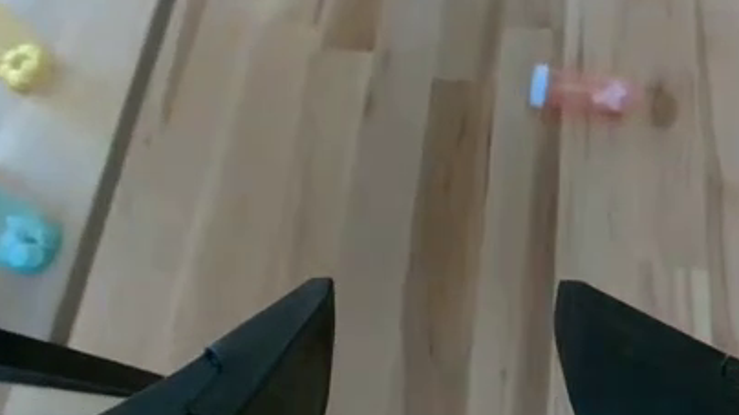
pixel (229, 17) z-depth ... 45 cm
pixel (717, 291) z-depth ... 33 cm
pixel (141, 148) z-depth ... 41 cm
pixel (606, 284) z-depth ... 34 cm
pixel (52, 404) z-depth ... 35 cm
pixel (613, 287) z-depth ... 34 cm
